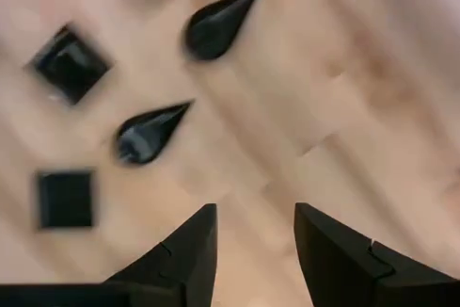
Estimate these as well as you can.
The vertical direction in the picture that takes the teardrop to the square is down.
With respect to the teardrop, the square is positioned to the left in the frame.
